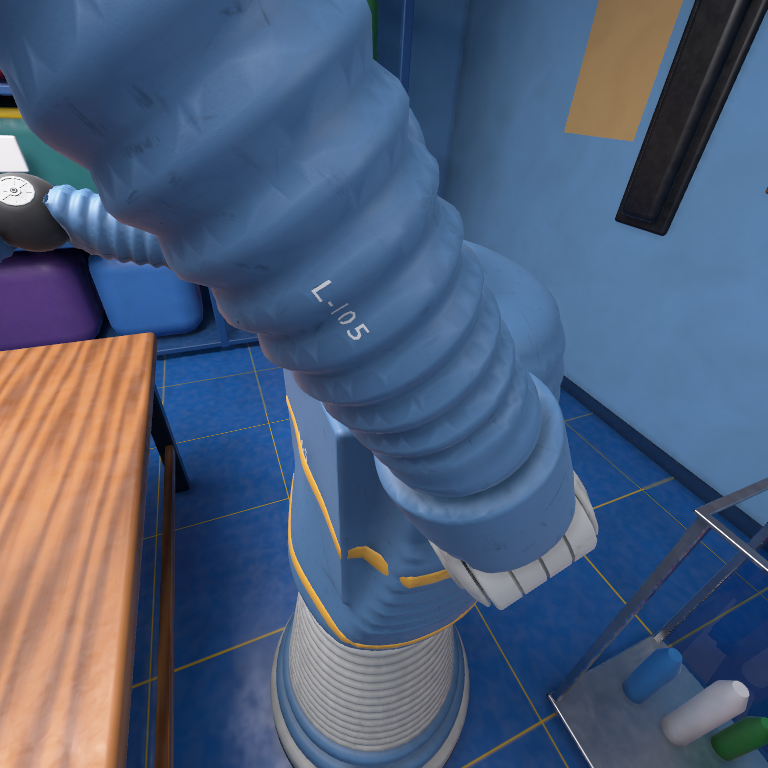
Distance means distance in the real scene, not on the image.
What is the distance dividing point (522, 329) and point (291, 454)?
1.847m

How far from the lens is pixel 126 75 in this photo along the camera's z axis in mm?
84

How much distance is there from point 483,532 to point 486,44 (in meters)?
3.571

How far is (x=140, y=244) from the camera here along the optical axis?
0.628m

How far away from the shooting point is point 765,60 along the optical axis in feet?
4.854

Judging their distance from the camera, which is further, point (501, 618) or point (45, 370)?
point (501, 618)

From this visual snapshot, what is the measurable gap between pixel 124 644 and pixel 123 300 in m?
2.377

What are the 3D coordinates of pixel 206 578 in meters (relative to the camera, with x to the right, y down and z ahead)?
(-0.681, 0.746, 1.539)

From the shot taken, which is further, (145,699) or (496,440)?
(145,699)

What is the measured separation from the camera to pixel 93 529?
0.829 metres

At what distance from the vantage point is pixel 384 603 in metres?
0.523

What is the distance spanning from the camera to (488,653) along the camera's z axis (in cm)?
137.9

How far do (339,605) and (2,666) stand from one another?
0.542 metres

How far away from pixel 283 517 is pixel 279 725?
0.779 meters

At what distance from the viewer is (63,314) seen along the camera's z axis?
7.928 feet

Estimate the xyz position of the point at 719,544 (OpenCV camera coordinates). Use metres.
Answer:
(1.483, 0.710, 1.773)

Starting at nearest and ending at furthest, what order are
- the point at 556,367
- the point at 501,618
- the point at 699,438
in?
1. the point at 556,367
2. the point at 501,618
3. the point at 699,438

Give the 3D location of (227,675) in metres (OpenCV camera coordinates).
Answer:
(-0.503, 0.937, 1.290)

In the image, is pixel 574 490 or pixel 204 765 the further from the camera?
pixel 204 765

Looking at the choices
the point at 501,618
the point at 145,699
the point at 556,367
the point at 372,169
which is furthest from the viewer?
the point at 501,618

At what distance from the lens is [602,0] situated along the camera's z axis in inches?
78.16

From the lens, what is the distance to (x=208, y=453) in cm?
205.9

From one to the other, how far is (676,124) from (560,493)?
7.272 ft
